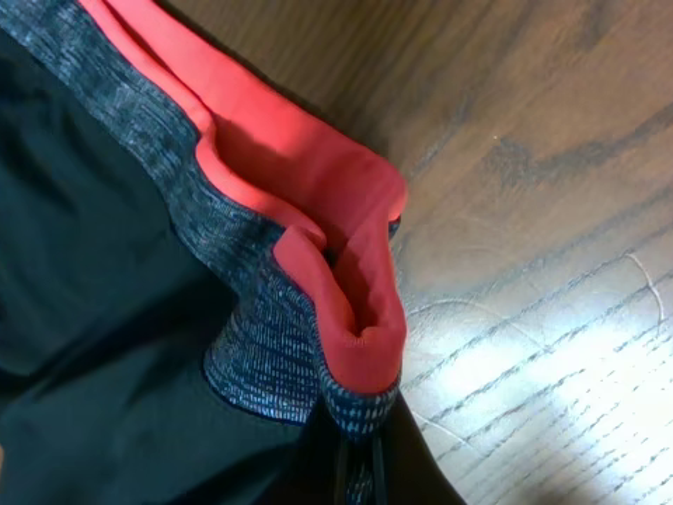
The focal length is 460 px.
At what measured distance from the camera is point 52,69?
0.228 metres

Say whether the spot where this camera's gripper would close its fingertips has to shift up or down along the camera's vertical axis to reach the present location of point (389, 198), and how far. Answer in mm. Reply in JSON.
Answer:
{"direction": "up", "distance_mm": 56}

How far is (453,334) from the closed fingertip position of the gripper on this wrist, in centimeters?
11.5

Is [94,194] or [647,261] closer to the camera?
[647,261]

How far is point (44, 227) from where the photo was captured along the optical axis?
24.4 cm

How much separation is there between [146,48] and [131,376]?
16.2 centimetres

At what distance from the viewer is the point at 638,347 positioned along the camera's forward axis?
17.8cm

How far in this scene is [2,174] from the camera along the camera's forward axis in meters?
0.243

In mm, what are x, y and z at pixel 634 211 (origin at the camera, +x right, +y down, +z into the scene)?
(114, -16, 167)

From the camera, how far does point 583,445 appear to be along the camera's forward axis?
7.64 inches

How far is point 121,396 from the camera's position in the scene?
0.246 m

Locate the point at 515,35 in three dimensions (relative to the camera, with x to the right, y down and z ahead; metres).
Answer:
(0.067, -0.081, 0.165)

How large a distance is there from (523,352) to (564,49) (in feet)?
0.401

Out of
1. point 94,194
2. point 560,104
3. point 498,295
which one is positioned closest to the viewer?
point 560,104

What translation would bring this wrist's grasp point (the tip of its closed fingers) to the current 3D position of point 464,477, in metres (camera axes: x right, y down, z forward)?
(0.057, 0.074, 0.120)

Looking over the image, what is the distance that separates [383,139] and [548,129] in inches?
2.55

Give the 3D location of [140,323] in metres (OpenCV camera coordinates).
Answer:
(-0.101, 0.037, 0.240)

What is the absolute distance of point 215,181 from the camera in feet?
0.653

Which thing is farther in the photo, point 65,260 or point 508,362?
point 65,260

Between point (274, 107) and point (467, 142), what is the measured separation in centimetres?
8.3

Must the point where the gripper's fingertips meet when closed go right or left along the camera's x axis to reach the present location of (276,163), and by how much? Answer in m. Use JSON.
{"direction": "left", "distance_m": 0.031}

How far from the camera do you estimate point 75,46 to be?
0.218 metres

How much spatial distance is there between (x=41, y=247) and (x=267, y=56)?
159mm

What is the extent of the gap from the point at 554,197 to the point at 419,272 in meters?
0.063

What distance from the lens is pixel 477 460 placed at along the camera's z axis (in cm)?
21.1

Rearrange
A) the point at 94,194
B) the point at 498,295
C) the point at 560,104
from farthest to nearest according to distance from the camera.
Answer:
the point at 94,194 > the point at 498,295 > the point at 560,104
